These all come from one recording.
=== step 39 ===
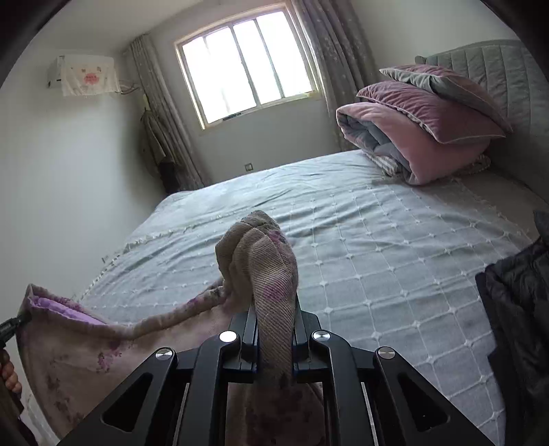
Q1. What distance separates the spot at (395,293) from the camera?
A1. Roughly 1.1 ft

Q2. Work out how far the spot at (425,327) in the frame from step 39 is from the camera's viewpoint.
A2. Roughly 0.9 ft

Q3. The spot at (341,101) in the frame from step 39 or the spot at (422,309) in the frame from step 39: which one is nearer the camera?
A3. The spot at (422,309) in the frame from step 39

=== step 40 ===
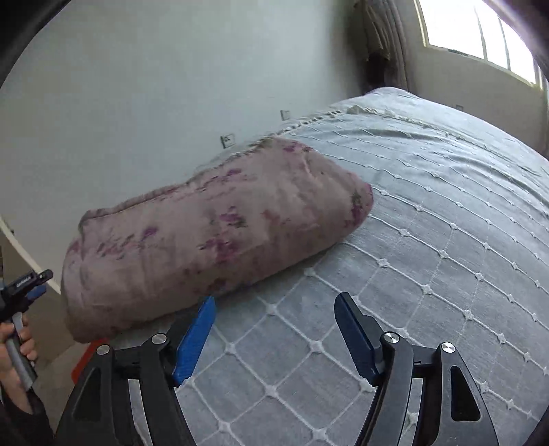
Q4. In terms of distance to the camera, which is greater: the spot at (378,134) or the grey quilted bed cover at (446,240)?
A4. The spot at (378,134)

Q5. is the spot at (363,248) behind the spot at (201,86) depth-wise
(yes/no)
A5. No

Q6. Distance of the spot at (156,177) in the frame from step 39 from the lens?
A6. Roughly 7.1 ft

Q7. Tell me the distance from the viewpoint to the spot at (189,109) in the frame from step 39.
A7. Roughly 6.7 ft

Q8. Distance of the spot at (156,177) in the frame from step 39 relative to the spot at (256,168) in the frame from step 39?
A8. Roughly 4.0 ft

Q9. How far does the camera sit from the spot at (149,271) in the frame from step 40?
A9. Roughly 0.8 ft

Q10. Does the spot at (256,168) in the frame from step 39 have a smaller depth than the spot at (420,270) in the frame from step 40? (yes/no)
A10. No

